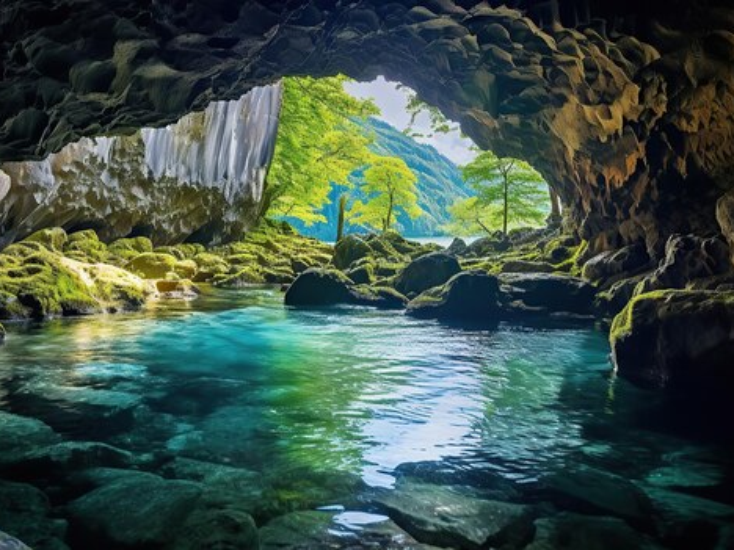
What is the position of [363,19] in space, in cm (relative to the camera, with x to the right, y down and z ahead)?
(-9, -531, 1196)

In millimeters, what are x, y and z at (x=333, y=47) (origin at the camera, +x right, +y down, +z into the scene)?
(-794, -5309, 13422)

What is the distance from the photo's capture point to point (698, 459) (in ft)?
18.8

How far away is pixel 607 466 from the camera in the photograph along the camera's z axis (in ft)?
18.1

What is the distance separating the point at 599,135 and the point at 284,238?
26.6 meters

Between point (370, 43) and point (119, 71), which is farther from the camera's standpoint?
point (370, 43)

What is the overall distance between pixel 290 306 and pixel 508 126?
8.79 meters

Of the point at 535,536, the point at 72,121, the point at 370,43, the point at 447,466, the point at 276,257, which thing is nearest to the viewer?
the point at 535,536

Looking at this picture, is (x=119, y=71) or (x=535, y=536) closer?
(x=535, y=536)

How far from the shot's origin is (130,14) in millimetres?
8059

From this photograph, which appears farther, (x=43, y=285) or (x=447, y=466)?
(x=43, y=285)

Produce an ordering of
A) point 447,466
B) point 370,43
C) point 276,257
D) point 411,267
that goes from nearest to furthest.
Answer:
1. point 447,466
2. point 370,43
3. point 411,267
4. point 276,257

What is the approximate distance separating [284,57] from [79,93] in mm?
4707

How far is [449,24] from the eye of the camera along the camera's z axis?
38.8 feet

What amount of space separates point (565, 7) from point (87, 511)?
33.9 feet

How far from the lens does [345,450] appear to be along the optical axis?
5.70 m

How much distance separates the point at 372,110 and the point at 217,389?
29.5 meters

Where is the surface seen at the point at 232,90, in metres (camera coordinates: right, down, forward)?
(-3.17, -4.36, 13.47)

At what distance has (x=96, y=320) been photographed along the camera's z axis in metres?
13.7

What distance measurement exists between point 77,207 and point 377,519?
810 inches

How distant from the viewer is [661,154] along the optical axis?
44.2 ft

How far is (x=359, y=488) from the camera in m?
4.82

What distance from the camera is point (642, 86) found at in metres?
12.1
